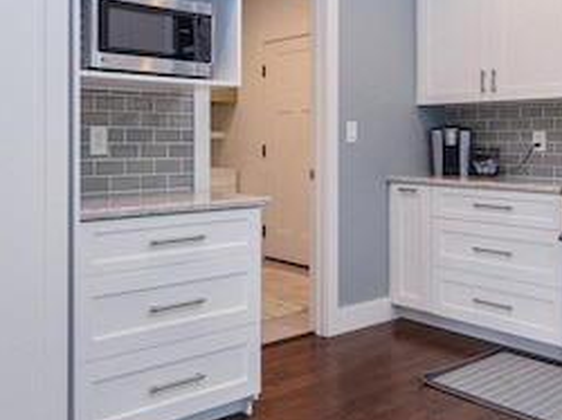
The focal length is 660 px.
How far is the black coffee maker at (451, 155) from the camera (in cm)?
418.6
